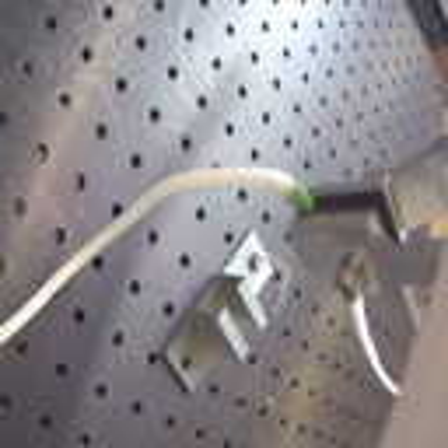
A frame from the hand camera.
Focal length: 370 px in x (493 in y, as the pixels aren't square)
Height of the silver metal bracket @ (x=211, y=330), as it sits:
2.9 centimetres.
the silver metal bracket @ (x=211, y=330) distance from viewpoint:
22.4 centimetres.
